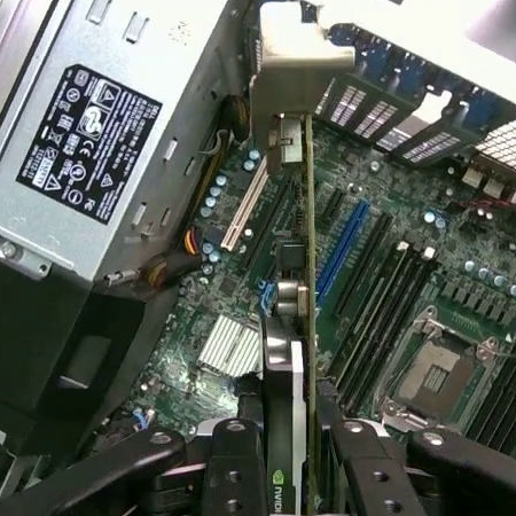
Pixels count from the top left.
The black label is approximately 50 mm in width.
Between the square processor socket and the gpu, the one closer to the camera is the gpu.
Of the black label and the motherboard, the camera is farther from the motherboard.
